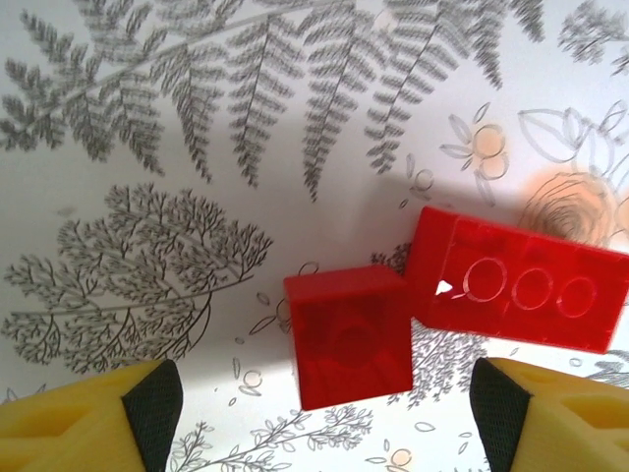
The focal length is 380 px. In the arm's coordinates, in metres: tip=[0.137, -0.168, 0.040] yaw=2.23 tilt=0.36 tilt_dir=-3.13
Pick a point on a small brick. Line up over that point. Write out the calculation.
Small brick: pixel (349, 334)
Where the gripper would land: (319, 363)
Error right in the picture ≈ 0.008 m
Error up in the picture ≈ 0.007 m
Picture right, in the arm's axes = (cos(yaw), sin(yaw)) = (cos(2.23), sin(2.23)) = (-0.612, 0.790)
Picture up, in the arm's axes = (-sin(yaw), cos(yaw)) = (-0.790, -0.612)
Move = error right · picture right + error up · picture up = 0.008 · (-0.612, 0.790) + 0.007 · (-0.790, -0.612) = (-0.010, 0.002) m
New position = tip + move = (0.137, -0.168) + (-0.010, 0.002) = (0.127, -0.166) m
Distance to move = √((-0.010)² + 0.002²) = 0.010 m
Lined up to begin with (within 0.02 m)? 0.010 < 0.02, so yes
